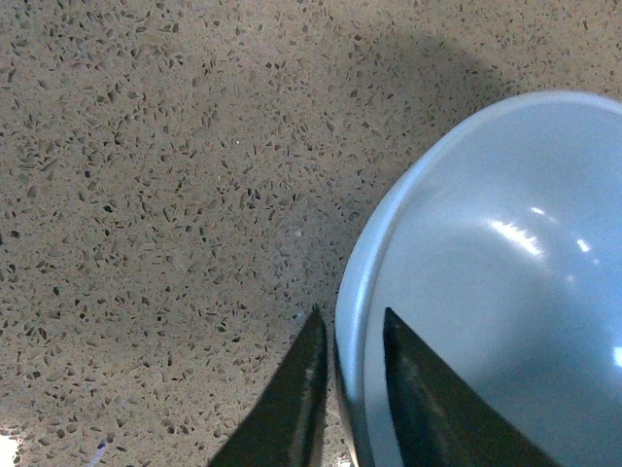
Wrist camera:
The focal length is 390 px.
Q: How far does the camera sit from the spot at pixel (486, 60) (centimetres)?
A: 15.4 cm.
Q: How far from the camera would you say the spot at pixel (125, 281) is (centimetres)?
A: 11.3 cm.
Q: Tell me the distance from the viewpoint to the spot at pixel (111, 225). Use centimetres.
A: 11.2 cm.
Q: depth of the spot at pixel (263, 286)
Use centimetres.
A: 12.5 cm.
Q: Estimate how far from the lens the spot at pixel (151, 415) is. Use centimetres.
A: 11.3 cm.
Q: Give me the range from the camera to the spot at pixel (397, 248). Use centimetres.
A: 11.8 cm.
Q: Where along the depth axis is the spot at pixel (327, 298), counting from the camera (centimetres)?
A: 13.1 cm.
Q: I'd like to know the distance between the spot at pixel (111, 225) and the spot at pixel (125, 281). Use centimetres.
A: 1.7 cm.
